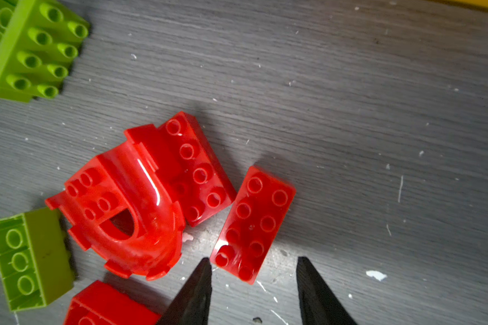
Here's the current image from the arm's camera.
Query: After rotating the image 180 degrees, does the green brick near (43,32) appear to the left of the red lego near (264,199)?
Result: no
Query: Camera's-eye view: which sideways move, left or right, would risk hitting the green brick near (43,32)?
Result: left
